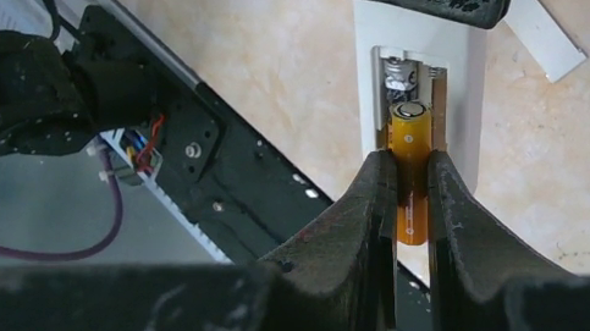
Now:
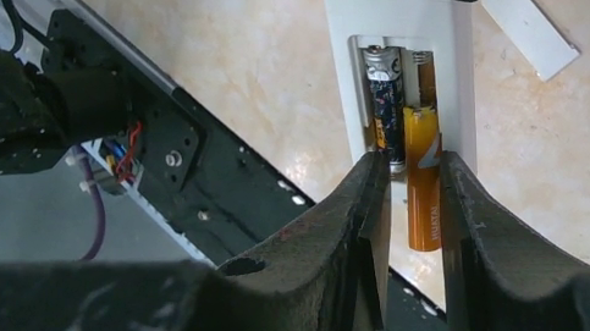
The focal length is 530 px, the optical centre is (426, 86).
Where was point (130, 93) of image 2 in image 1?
[155, 86]
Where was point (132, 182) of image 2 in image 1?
[150, 173]
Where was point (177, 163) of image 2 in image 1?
[196, 154]
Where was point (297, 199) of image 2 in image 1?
[310, 192]
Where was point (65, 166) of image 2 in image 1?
[86, 156]
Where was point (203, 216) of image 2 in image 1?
[218, 207]
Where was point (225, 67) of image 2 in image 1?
[248, 64]
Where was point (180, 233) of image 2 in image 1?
[193, 224]
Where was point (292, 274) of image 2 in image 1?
on the gripper
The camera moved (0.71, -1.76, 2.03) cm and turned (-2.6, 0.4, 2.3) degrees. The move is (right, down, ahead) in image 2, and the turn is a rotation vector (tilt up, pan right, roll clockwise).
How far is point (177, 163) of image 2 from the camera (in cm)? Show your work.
Same point in image 1: (196, 154)
Lens distortion: small
With the camera's turn undone = (196, 154) rotated by (2.6, -0.4, -2.3) degrees = (195, 139)
Disparity in y = 139 − 163 = -24 px
Pixels from centre = 139 − 86 = 53 px
Depth = (focal length × move down − pixels from centre × move ahead) / disparity = (530 × (-1.76) − 53 × 2.03) / (-24) = (-932.8 − 107.59) / (-24) = -1040.39 / (-24) = 43.3 cm
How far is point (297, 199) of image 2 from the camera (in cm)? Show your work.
Same point in image 1: (310, 192)
Lens distortion: small
With the camera's turn undone = (310, 192) rotated by (2.6, -0.4, -2.3) degrees = (311, 172)
Disparity in y = 172 − 199 = -27 px
Pixels from centre = 172 − 86 = 86 px
Depth = (focal length × move down − pixels from centre × move ahead) / disparity = (530 × (-1.76) − 86 × 2.03) / (-27) = (-932.8 − 174.58) / (-27) = -1107.38 / (-27) = 41.0 cm
